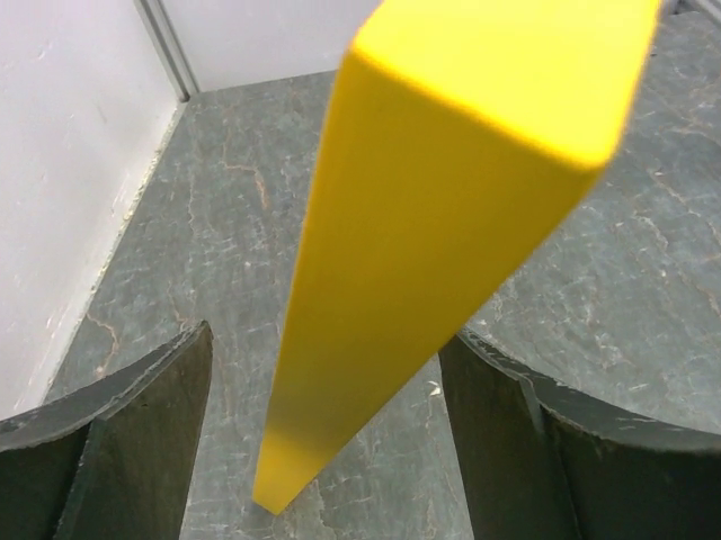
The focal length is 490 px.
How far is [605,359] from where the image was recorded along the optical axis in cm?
35.1

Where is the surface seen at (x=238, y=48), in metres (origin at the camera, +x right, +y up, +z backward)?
(-0.185, 0.333, -0.724)

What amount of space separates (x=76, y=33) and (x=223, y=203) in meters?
0.254

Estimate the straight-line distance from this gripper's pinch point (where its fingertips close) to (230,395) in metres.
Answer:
0.259

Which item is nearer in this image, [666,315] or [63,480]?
[63,480]

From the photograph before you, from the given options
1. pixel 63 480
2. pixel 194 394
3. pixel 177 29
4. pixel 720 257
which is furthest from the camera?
pixel 177 29

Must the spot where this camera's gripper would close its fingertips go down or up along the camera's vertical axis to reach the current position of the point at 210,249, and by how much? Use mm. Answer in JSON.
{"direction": "up", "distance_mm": 40}

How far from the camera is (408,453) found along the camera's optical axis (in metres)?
0.327

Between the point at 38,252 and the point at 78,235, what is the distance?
0.191 feet

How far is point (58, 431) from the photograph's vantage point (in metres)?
0.068

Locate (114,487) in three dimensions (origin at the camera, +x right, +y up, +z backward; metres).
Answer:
(-0.040, -0.036, -0.077)

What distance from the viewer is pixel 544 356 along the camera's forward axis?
0.360m

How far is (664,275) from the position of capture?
0.390 meters

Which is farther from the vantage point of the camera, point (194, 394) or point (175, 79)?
point (175, 79)

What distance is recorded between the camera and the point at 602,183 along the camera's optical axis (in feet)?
1.534

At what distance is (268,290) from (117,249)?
0.201m

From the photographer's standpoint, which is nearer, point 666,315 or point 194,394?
point 194,394

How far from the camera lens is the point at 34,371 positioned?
41.6 cm

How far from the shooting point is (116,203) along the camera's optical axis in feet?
1.837

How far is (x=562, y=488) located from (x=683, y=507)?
0.021 metres

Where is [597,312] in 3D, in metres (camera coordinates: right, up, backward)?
(0.179, -0.032, -0.378)

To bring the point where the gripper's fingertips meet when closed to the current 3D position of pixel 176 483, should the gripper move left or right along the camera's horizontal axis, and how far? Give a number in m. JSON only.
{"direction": "left", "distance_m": 0.032}

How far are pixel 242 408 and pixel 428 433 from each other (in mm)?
140

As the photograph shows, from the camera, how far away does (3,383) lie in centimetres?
38.5

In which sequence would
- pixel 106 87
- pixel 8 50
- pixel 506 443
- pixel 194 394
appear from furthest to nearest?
pixel 106 87, pixel 8 50, pixel 194 394, pixel 506 443

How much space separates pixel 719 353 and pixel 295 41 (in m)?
0.643

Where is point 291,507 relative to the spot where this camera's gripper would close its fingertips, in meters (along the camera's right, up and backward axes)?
(-0.035, -0.137, -0.166)
